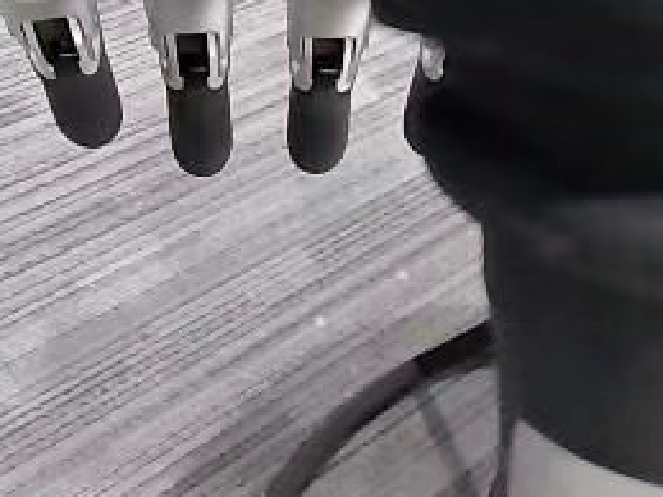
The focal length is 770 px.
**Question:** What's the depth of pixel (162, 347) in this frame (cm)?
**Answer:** 64.0 centimetres.

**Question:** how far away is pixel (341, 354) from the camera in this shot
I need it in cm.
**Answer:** 70.7 centimetres.

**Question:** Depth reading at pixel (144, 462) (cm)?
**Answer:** 59.7 centimetres.

